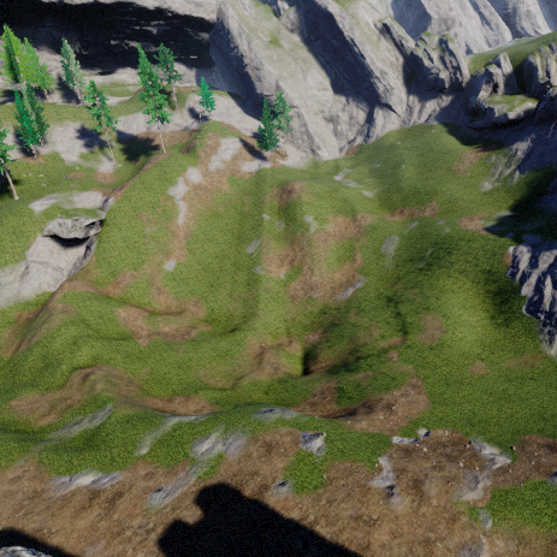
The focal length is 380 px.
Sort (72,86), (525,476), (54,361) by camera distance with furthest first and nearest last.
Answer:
(72,86) → (54,361) → (525,476)

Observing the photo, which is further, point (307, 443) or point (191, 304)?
point (191, 304)

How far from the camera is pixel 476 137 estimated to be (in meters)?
62.6

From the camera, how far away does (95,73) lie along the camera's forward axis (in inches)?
3055

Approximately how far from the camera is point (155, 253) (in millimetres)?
52848

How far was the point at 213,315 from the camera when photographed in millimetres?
48021

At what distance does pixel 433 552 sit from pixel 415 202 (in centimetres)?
4702

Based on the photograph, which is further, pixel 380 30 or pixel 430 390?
pixel 380 30

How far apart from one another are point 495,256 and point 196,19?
73362 millimetres

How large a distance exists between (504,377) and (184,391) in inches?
1061

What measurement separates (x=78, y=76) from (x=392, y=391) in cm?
7802

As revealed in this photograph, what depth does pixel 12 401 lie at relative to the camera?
33567mm

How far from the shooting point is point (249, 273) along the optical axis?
51386 mm

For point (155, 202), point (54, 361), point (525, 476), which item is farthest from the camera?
point (155, 202)

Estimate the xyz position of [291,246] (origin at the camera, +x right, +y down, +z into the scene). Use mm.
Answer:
(1929, -4717, 53950)

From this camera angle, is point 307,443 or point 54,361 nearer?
point 307,443

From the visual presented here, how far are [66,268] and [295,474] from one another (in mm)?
41170

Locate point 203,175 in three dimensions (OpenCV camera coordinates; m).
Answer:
(-12.31, -17.32, 63.15)

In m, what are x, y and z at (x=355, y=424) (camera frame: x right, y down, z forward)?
(5.36, 9.92, 27.35)

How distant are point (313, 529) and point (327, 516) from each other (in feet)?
3.13

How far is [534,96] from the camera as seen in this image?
57331 mm

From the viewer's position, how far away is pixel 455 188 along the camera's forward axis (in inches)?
2156

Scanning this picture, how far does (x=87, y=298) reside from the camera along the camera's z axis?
44151mm
